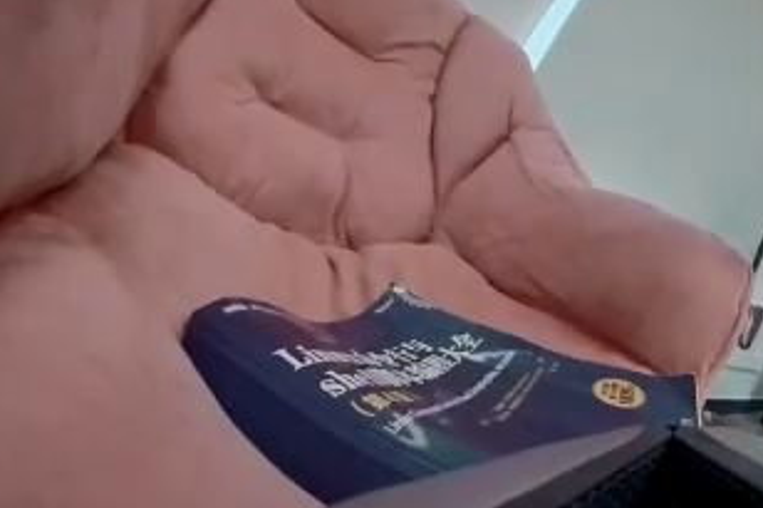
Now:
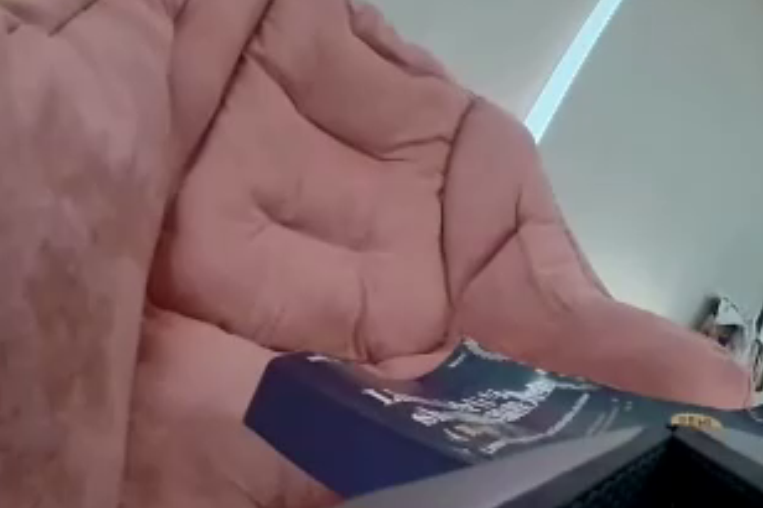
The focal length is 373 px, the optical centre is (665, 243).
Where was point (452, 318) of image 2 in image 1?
[437, 214]
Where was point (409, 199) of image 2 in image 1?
[401, 97]
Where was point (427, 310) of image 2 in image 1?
[412, 203]
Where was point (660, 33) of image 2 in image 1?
out of view
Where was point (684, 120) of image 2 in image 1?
[679, 68]
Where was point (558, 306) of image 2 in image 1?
[551, 193]
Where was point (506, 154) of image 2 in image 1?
[500, 68]
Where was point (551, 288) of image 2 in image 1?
[544, 179]
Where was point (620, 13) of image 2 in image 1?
out of view
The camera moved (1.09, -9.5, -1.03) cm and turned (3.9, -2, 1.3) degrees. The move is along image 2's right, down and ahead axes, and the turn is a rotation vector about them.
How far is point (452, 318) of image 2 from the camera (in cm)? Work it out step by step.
Match in image 1: (437, 214)
Lens distortion: too large to triangulate
Depth ≈ 43.9 cm
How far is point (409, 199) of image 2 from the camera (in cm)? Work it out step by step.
Match in image 1: (401, 97)
Lens distortion: too large to triangulate
Depth ≈ 45.3 cm
